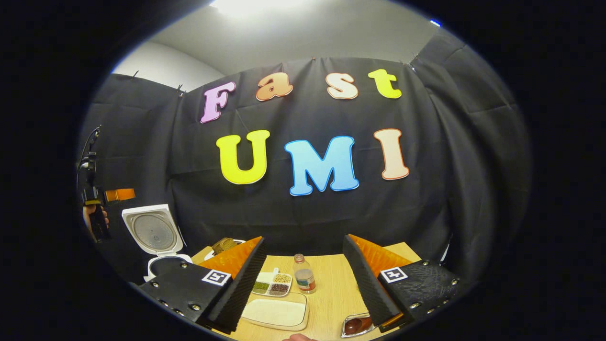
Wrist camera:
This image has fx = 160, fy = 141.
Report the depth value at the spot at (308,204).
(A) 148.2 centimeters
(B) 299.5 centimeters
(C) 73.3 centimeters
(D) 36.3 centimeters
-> (C) 73.3 centimeters
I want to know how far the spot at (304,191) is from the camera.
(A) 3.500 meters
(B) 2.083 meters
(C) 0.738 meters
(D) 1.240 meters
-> (C) 0.738 meters
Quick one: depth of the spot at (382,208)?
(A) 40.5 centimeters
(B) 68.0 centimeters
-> (B) 68.0 centimeters
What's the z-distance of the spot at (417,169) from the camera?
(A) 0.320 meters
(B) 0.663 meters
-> (B) 0.663 meters
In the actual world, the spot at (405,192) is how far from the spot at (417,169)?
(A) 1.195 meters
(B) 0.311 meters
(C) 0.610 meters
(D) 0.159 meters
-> (D) 0.159 meters
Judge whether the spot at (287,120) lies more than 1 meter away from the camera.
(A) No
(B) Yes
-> (A) No
